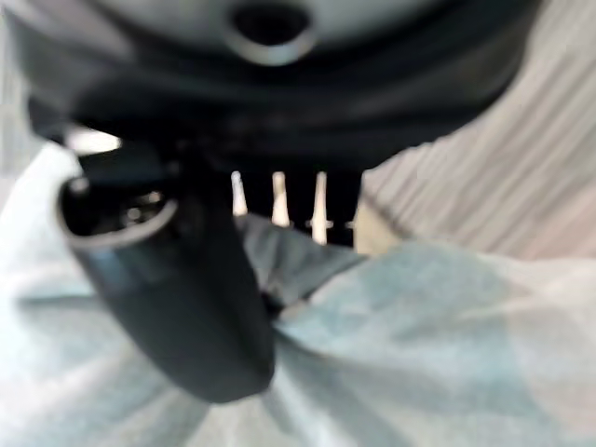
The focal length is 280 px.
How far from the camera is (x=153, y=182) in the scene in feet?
0.201

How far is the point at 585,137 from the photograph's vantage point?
642 mm

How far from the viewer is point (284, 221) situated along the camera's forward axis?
0.130m

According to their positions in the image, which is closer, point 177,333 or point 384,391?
point 177,333

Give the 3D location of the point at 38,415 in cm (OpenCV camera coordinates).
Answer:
(-9.3, 6.5, 9.9)

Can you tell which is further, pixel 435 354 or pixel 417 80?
pixel 435 354

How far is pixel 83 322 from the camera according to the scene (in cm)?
10.6

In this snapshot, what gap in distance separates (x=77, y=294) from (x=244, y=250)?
0.077 metres

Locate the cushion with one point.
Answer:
(438,344)

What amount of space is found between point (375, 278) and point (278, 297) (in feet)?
0.123

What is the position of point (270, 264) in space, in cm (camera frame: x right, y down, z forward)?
(-1.0, 1.2, 11.2)

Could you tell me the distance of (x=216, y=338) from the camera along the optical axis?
0.073 m

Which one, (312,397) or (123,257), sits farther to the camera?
(312,397)

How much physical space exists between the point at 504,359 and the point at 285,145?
0.364 feet

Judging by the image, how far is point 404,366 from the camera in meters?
0.104

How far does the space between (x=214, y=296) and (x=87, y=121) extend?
1.81 inches

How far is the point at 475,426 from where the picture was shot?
3.98 inches

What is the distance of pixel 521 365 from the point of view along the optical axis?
10.3 centimetres
